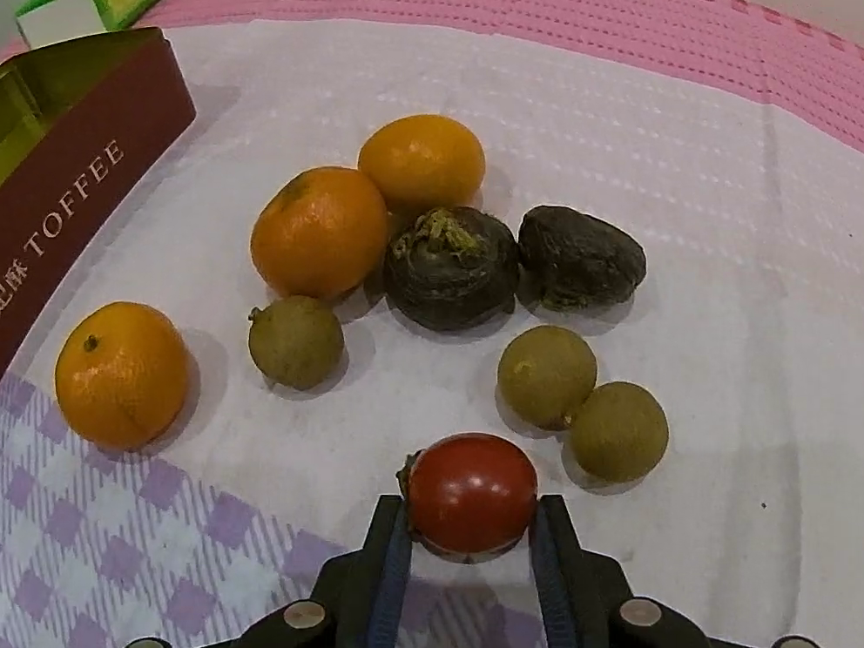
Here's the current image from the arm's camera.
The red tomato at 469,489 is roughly 2.8 centimetres across.
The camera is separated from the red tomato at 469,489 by 11.0 centimetres.
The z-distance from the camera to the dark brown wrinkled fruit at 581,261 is 13.5 centimetres.
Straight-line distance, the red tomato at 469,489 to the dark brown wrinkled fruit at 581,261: 6.6 centimetres.
